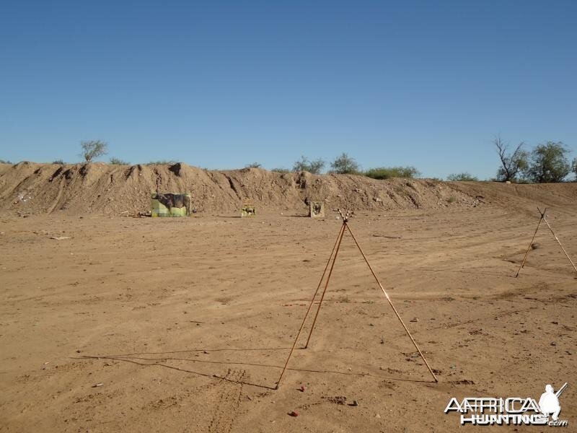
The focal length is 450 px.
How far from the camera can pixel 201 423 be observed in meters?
3.77

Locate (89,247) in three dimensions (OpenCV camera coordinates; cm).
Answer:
(-563, 89, 1279)

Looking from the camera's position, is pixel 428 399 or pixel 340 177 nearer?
pixel 428 399

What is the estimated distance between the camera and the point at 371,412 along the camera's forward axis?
3.95 m

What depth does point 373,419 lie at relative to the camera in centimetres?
383

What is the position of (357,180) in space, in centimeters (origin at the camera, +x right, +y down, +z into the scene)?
(460, -243, 3020)

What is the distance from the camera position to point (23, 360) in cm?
509

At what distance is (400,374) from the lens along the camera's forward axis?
473 centimetres

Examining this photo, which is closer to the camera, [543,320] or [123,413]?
[123,413]

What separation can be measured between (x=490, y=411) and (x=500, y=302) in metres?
4.01

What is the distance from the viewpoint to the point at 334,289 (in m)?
8.45

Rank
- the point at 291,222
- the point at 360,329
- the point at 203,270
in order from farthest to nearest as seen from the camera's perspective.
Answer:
1. the point at 291,222
2. the point at 203,270
3. the point at 360,329

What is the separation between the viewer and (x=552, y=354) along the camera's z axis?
17.1ft

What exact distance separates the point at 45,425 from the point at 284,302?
13.9 ft

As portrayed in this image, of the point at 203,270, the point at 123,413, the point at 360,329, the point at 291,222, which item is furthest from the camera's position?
the point at 291,222

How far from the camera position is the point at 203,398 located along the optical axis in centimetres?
419

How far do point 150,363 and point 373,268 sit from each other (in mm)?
6510

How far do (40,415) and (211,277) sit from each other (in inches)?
215

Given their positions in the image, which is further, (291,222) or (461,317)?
(291,222)

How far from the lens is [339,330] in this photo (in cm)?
614

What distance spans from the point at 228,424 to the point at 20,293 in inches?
232

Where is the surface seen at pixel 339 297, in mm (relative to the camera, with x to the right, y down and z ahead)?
(884, 1411, 7871)

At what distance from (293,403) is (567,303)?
561 centimetres
